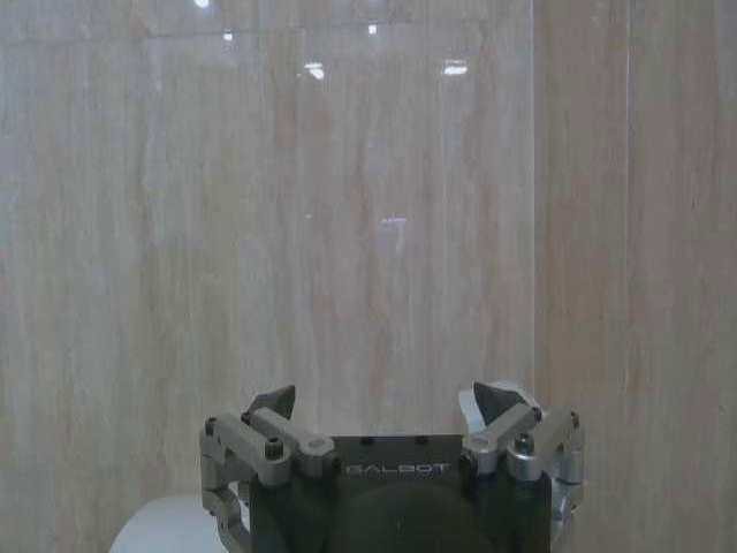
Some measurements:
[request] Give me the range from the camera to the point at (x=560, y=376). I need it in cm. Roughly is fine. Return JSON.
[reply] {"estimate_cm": 58}
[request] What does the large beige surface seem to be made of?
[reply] Polished stone or stone-look tile
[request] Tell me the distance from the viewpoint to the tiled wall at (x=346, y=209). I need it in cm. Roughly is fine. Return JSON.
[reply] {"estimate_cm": 67}
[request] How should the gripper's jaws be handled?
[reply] Keep fingers clear of the moving joints
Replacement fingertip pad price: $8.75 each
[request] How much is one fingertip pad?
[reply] $8.75
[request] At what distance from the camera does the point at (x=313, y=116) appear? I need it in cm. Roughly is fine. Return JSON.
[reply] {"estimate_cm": 66}
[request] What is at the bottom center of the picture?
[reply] It is a black robot gripper with grey metal jaws.
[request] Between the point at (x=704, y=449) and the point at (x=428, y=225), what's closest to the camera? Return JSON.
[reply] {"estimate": "point at (x=704, y=449)"}
